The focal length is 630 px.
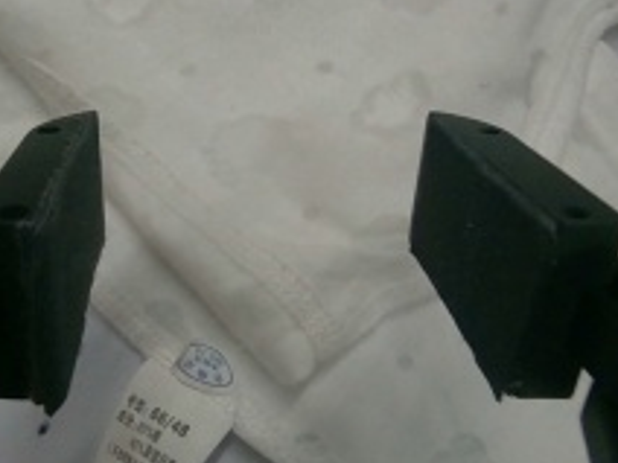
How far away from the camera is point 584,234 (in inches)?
3.20

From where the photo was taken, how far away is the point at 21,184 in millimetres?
81

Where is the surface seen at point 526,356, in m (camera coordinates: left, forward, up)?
(-0.028, 0.088, -0.016)

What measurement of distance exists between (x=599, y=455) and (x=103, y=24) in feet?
0.406

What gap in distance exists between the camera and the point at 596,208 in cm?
8.5

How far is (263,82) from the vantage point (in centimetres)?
14.5

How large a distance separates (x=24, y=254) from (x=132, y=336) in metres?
0.056

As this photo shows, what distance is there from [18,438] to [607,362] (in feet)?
0.324

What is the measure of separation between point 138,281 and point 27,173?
50 millimetres

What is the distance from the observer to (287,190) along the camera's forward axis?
0.143m

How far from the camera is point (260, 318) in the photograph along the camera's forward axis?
133 millimetres

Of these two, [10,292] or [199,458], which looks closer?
[10,292]

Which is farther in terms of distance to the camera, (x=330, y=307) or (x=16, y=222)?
(x=330, y=307)

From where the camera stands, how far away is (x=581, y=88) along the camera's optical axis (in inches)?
6.61

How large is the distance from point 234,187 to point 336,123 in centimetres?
2.7

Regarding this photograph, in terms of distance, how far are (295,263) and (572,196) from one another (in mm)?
65

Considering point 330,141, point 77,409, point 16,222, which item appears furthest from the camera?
point 330,141

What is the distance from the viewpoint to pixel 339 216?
0.144 m

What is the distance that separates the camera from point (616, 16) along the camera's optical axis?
7.04 inches

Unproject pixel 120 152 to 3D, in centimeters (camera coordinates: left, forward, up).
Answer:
(4.1, 13.4, 1.7)

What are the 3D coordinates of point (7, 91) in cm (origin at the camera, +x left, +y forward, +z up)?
(7.0, 13.8, 3.3)

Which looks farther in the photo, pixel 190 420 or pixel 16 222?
pixel 190 420

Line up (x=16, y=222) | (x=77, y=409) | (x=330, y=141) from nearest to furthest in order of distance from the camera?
(x=16, y=222) < (x=77, y=409) < (x=330, y=141)
